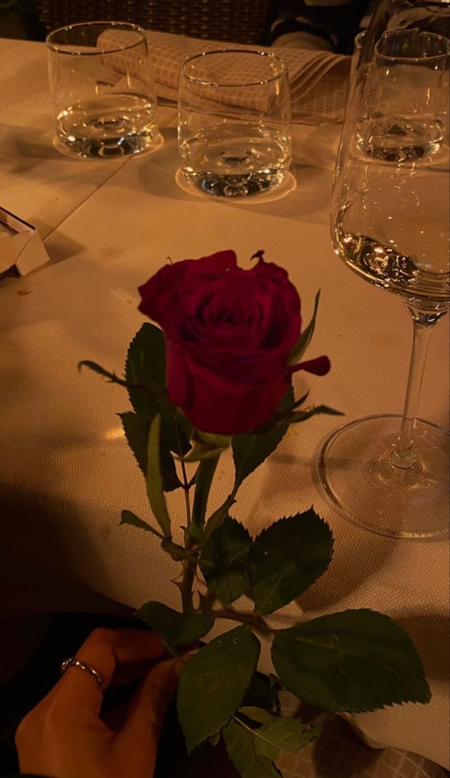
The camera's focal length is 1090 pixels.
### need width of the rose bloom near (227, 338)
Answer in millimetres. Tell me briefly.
The rose bloom near (227, 338) is roughly 60 mm across.

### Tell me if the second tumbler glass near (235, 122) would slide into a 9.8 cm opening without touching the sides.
yes

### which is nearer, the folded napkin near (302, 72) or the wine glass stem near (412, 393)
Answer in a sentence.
Of the folded napkin near (302, 72) and the wine glass stem near (412, 393), the camera is closer to the wine glass stem.

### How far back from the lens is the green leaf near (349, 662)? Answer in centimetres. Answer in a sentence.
Relative to the camera, the green leaf near (349, 662) sits at a depth of 42.7 cm.

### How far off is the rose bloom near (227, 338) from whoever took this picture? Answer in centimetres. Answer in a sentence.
The rose bloom near (227, 338) has a depth from the camera of 36.0 cm.

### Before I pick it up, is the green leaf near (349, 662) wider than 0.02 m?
yes

